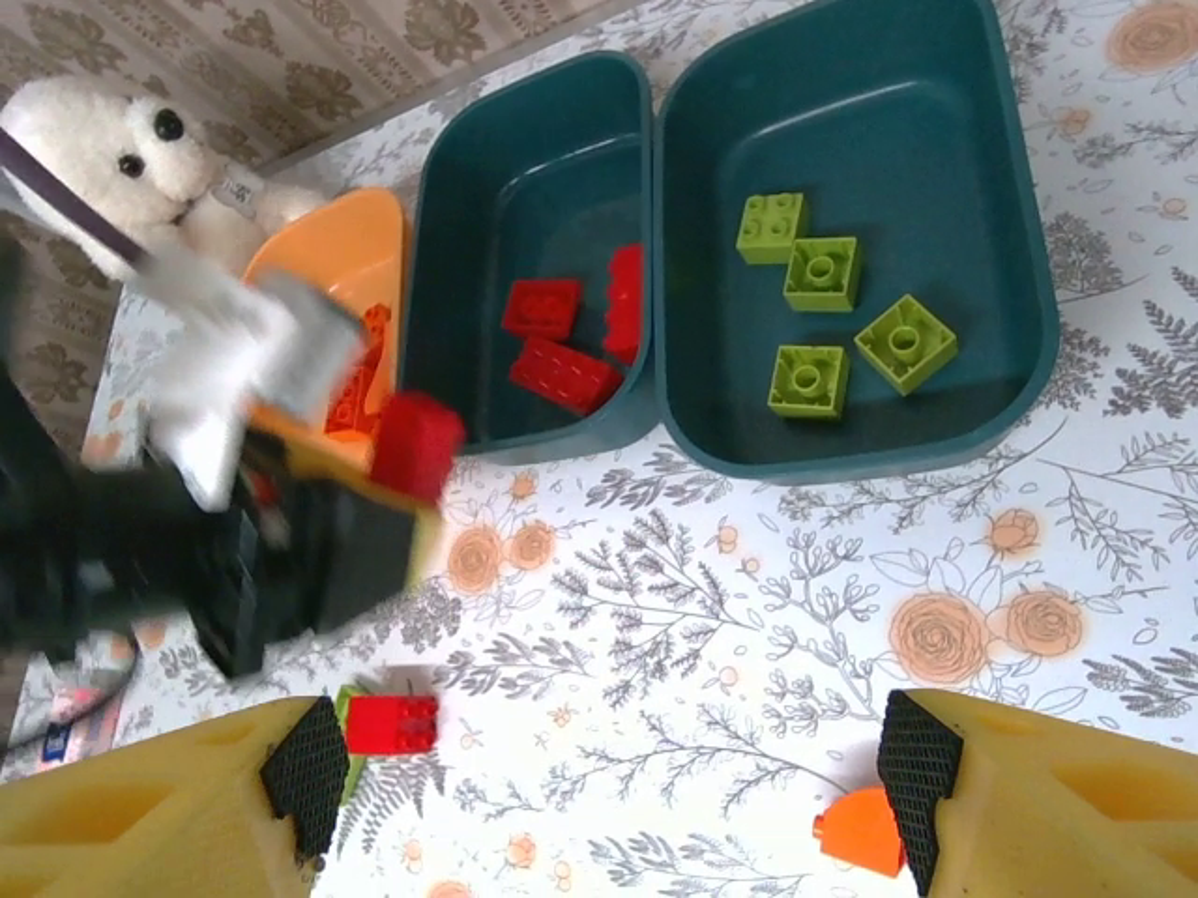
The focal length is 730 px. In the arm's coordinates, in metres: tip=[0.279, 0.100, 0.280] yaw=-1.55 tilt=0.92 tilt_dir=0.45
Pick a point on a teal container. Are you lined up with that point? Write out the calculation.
Teal container: at (871, 107)
Spot straight below the gripper: (909, 726)
Error right in the picture ≈ 0.033 m (measured parallel to the ground, though from here the point appears left of the landing spot)
Error up in the picture ≈ 0.319 m
Picture right, in the arm's axes = (cos(yaw), sin(yaw)) = (cos(-1.55), sin(-1.55)) = (0.021, -1.000)
Picture up, in the arm's axes = (-sin(yaw), cos(yaw)) = (1.000, 0.021)
Move = error right · picture right + error up · picture up = 0.033 · (0.021, -1.000) + 0.319 · (1.000, 0.021) = (0.320, -0.026) m
Target = tip + move = (0.279, 0.100) + (0.320, -0.026) = (0.599, 0.074) m
Length of the move = √(0.320² + (-0.026)²) = 0.321 m
Lined up (within 0.02 m)? 0.321 ≥ 0.02, so no
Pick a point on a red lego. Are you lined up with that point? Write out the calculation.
Red lego: at (564, 375)
Spot straight below the gripper: (909, 726)
Error right in the picture ≈ -0.156 m
Error up in the picture ≈ 0.196 m
Picture right, in the arm's axes = (cos(yaw), sin(yaw)) = (cos(-1.55), sin(-1.55)) = (0.021, -1.000)
Picture up, in the arm's axes = (-sin(yaw), cos(yaw)) = (1.000, 0.021)
Move = error right · picture right + error up · picture up = -0.156 · (0.021, -1.000) + 0.196 · (1.000, 0.021) = (0.193, 0.160) m
Target = tip + move = (0.279, 0.100) + (0.193, 0.160) = (0.472, 0.260) m
Length of the move = √(0.193² + 0.160²) = 0.251 m
Lined up (within 0.02 m)? 0.251 ≥ 0.02, so no
